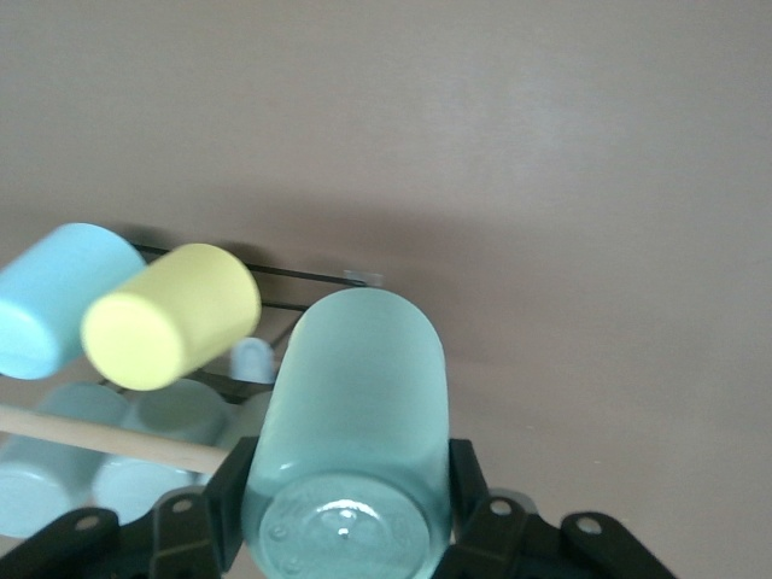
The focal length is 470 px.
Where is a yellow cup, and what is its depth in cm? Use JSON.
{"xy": [173, 314], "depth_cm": 25.2}
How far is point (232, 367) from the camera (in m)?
0.387
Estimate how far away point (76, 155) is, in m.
0.390
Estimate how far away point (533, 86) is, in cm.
34.0
